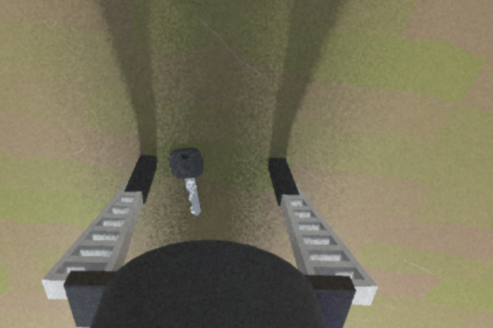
in gripper frame, up/down to the key at pixel column 188, row 172 (centimeters)? Answer: down: 0.6
How much do the fingers need to go left or right to get in line with the key at pixel column 188, row 172 (centimeters)? Answer: left: 1.4
